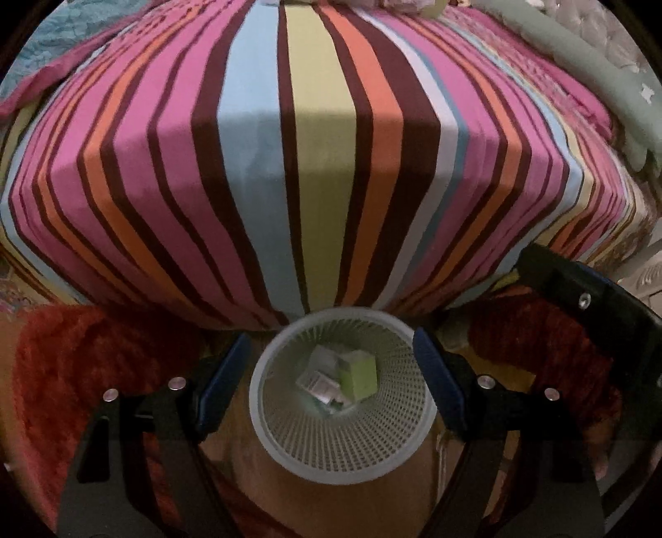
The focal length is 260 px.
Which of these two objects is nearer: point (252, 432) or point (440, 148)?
point (440, 148)

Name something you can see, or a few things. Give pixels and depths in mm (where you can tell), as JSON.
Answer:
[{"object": "red shaggy rug", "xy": [63, 364]}, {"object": "small green box", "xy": [360, 373], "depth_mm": 434}, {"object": "tan floor", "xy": [289, 496]}, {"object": "white mesh bin", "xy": [265, 414]}]

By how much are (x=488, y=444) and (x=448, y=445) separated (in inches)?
22.97

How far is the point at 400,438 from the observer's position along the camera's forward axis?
30.1cm

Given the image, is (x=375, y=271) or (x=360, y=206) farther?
(x=375, y=271)

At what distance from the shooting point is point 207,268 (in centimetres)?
18.5

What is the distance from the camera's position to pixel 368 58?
11.8 cm

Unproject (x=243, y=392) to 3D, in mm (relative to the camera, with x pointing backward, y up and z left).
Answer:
(-475, -263, 187)

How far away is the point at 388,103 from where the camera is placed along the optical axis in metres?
0.11

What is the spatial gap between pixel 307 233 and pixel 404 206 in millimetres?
65

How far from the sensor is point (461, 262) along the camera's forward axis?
0.755 ft

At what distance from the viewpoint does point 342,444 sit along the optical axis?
343 mm

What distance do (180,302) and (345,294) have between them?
0.17 m

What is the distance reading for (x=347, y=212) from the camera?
15.4 centimetres

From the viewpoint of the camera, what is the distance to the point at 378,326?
0.34 m

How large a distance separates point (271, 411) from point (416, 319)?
15.32 inches

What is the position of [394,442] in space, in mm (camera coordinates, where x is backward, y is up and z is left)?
(-300, -252, -93)

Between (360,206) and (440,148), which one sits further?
(360,206)
